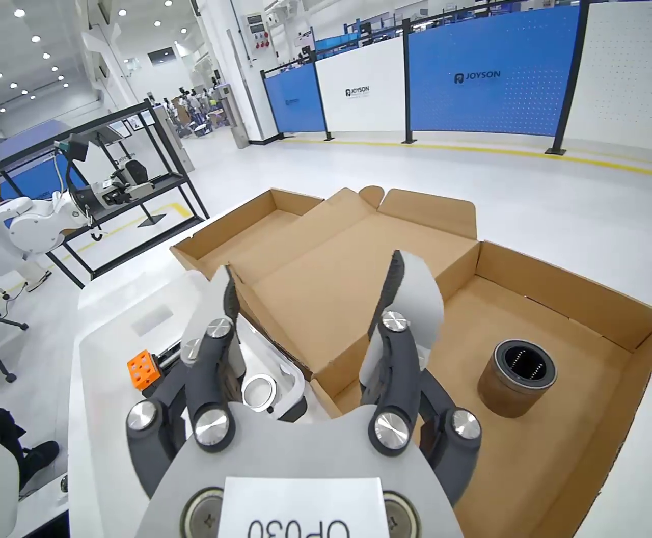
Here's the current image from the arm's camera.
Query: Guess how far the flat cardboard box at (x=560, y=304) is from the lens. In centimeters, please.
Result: Looks like 29.9 centimeters.
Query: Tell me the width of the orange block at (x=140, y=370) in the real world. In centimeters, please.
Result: That'd be about 3.6 centimeters.
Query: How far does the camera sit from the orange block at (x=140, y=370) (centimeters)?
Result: That's 34.2 centimeters.
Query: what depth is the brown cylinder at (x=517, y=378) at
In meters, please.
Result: About 0.204 meters.
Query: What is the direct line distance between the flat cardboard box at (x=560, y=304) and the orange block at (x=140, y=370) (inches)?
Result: Straight line: 22.6 inches.
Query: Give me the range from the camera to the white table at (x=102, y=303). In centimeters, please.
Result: Roughly 59.0 centimeters from the viewpoint.
